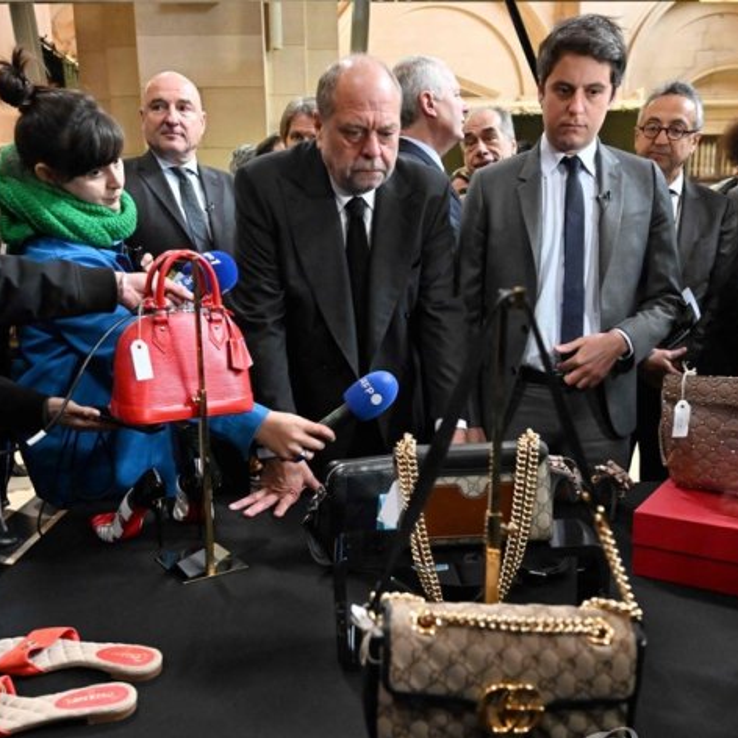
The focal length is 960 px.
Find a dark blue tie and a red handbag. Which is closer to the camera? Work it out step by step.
Dark blue tie: pixel (574, 255), depth ≈ 196.9 cm
Red handbag: pixel (180, 352), depth ≈ 141.6 cm
Compare the depths: 141.6 < 196.9
Answer: red handbag
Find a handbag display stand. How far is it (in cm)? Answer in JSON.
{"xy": [208, 543], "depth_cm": 148.8}
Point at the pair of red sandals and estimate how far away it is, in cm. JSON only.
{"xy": [32, 712], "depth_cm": 112.4}
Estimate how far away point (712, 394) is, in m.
1.464
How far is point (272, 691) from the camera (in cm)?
119.0
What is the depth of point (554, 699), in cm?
85.9
